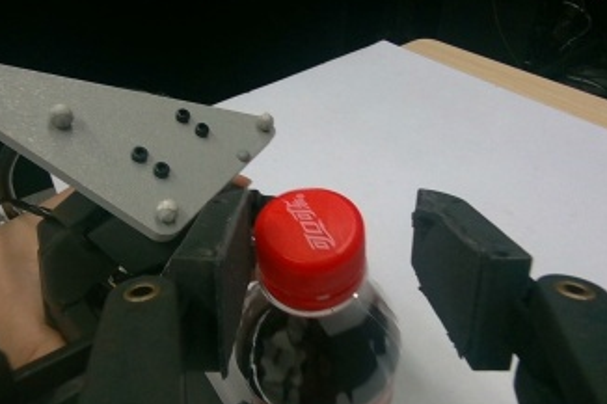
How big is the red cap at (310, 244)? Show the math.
True size ≈ 3.4 cm
Edges: (310, 188), (310, 309)
Size in the image = 309 − 188 = 121 px
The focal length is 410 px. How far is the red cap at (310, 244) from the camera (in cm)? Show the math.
Depth = focal length × true size / size in the image = 410 × 3.4 / 121 = 11.5 cm
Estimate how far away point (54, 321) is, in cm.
14.0
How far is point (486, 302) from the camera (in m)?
0.07
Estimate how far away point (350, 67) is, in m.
0.55
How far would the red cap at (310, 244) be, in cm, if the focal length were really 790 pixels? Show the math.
Depth = focal length × true size / size in the image = 790 × 3.4 / 121 = 22.2 cm
